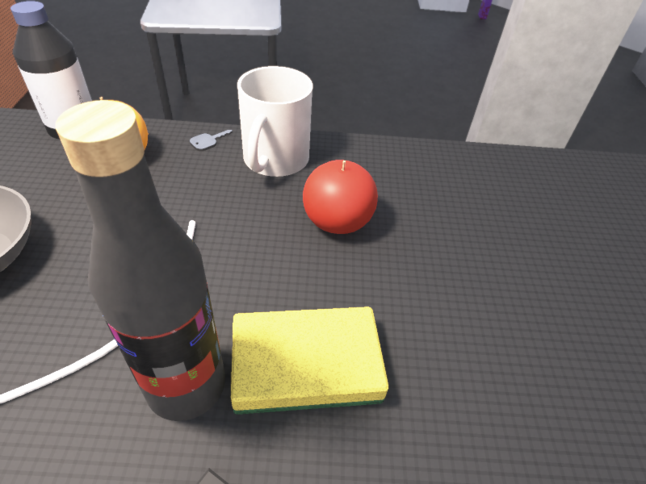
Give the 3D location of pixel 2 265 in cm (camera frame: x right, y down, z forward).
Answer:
(-26.8, 2.0, 39.0)

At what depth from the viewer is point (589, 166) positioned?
1.904 ft

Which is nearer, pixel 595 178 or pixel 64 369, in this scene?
pixel 64 369

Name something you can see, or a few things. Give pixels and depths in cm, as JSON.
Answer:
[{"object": "mug", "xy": [275, 119], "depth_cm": 47.7}, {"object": "sponge", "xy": [306, 360], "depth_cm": 34.9}, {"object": "bottle", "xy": [144, 265], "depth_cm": 22.6}, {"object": "key", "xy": [207, 140], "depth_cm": 56.3}]

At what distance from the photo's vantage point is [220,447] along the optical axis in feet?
1.07

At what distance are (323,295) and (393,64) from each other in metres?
2.17

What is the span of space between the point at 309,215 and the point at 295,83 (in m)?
0.17

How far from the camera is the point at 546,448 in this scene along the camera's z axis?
33.9 cm

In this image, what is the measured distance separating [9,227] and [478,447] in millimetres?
453

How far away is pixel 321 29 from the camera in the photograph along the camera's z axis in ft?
8.45

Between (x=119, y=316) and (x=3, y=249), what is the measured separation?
0.885ft

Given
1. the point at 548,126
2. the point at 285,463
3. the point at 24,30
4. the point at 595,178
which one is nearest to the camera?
the point at 285,463

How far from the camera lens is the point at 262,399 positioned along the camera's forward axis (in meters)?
0.33

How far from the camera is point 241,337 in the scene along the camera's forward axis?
35.9 centimetres

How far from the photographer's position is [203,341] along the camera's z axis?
0.29m

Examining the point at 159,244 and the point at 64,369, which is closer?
the point at 159,244

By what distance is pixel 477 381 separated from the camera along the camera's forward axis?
1.220ft

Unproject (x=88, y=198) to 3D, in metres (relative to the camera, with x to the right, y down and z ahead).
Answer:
(-0.102, -0.019, 0.203)
